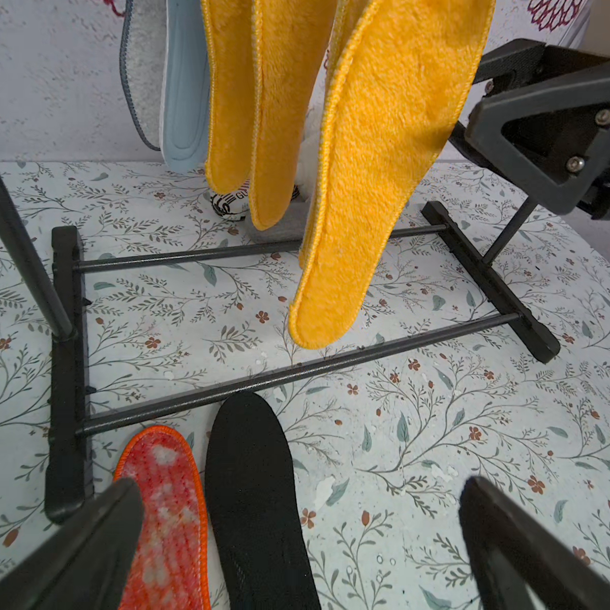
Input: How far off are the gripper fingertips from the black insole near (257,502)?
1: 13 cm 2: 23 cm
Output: 2
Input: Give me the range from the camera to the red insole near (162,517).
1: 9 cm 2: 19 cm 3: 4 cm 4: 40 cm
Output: 1
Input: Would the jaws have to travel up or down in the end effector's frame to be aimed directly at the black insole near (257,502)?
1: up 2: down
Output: 2
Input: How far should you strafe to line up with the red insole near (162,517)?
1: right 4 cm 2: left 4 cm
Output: 2
